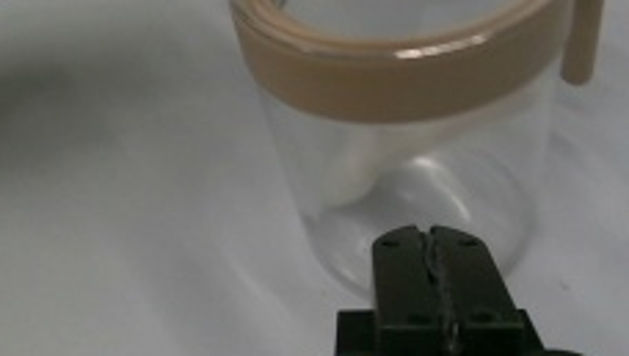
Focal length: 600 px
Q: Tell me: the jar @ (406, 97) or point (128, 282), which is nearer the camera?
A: the jar @ (406, 97)
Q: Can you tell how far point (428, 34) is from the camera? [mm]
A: roughly 114 mm
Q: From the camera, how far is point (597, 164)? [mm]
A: roughly 205 mm
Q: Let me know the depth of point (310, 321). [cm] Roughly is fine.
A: roughly 18 cm
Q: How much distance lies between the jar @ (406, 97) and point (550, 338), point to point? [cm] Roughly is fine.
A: roughly 9 cm
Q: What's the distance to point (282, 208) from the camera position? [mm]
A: roughly 218 mm
